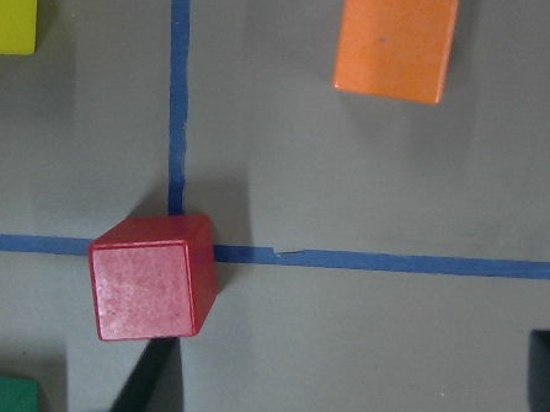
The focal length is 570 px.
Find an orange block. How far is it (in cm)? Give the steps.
Position in the image: (398, 30)
Endpoints: (341, 34), (449, 50)
Apparent size = sqrt((449 - 341)^2 + (50 - 34)^2) = 109 px
Real size: about 4.8 cm
Depth = focal length * real size / apparent size = 570 * 4.8 / 109 = 25.1 cm
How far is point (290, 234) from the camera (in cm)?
31.3
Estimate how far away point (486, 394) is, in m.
0.321
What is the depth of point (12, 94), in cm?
30.8
